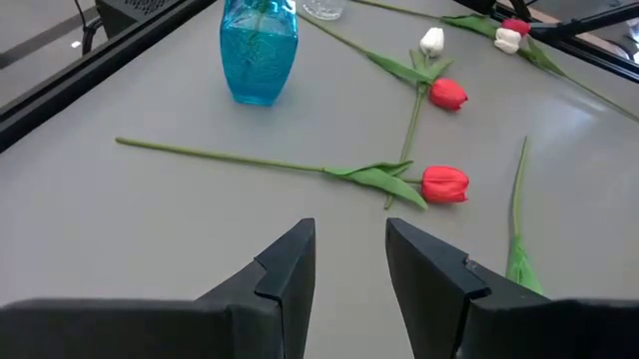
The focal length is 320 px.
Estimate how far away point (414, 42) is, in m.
0.492
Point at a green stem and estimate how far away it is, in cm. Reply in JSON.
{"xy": [420, 90], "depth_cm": 42.3}
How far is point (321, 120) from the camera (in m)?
0.357
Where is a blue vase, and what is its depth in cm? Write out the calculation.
Position in the image: (258, 26)
Endpoints: (221, 52), (295, 52)
Apparent size = 295 - 221 = 74 px
Actual size ~ 6.4 cm
Distance from the camera = focal length * actual size / apparent size = 320 * 6.4 / 74 = 27.7 cm
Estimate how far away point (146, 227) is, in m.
0.246
